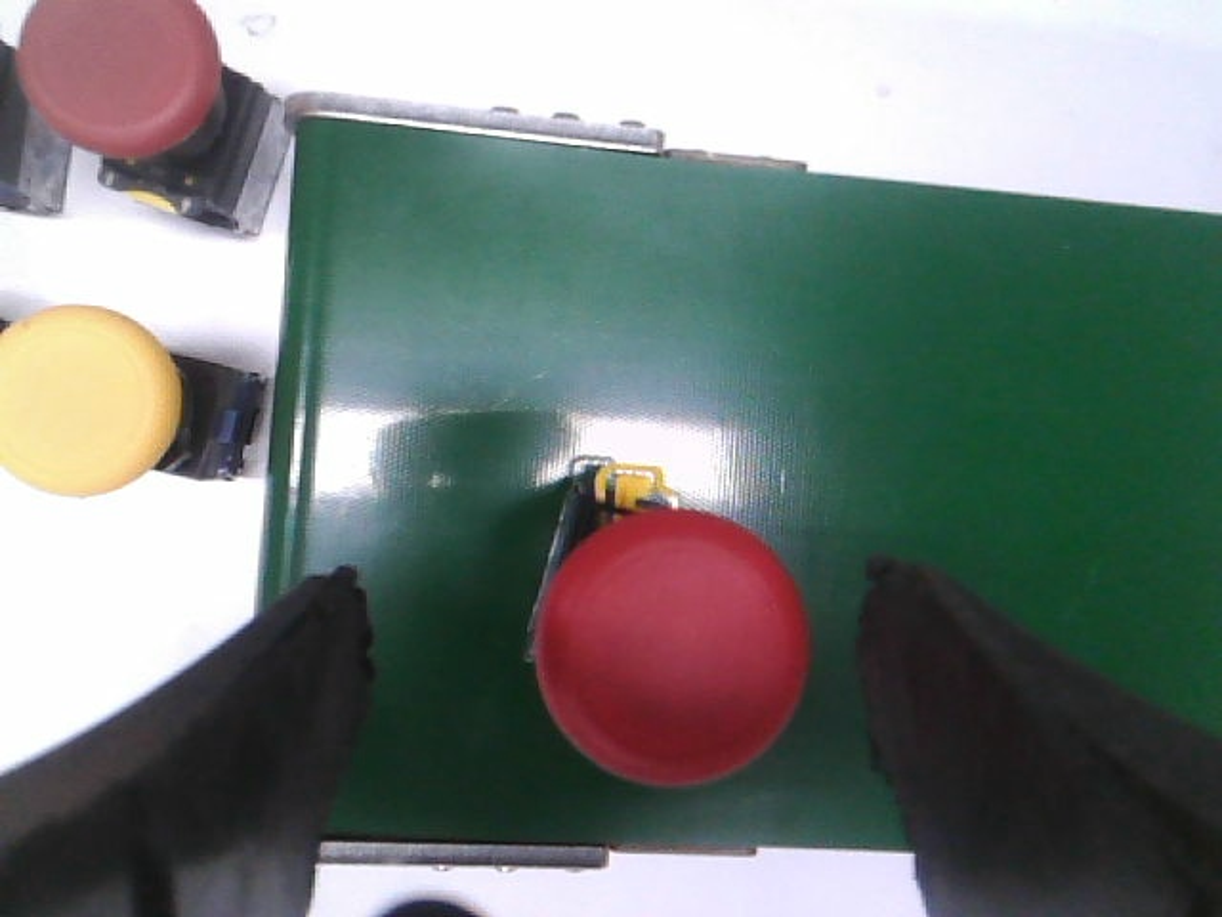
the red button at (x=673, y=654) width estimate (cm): 4.0
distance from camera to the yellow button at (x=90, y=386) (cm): 18.6
